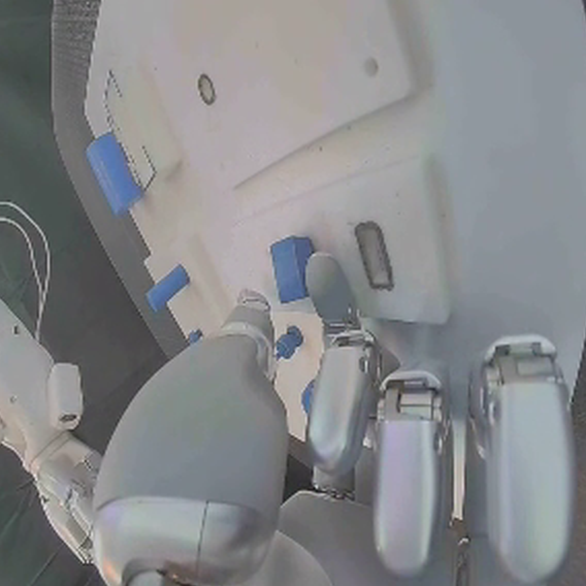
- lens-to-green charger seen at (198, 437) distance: Green charger not found
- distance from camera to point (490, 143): 6.5 centimeters
